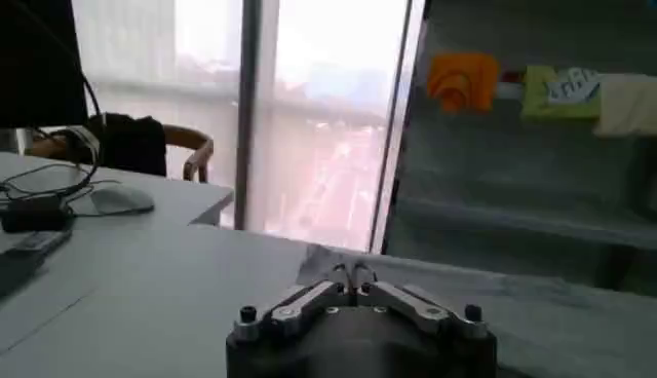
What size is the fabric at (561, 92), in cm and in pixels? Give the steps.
Actual span ~ 18.7 cm
Endpoints: (524, 91), (598, 93)
Span in the image = sqrt((598 - 524)**2 + (93 - 91)**2) = 74 px
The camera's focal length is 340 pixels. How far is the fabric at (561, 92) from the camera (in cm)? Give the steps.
Distance = focal length * actual span / span in the image = 340 * 18.7 / 74 = 85.9 cm
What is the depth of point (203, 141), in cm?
149.5
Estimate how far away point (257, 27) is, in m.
1.523
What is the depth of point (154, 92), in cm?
169.8
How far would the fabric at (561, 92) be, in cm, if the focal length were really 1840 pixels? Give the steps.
Distance = focal length * actual span / span in the image = 1840 * 18.7 / 74 = 465.0 cm
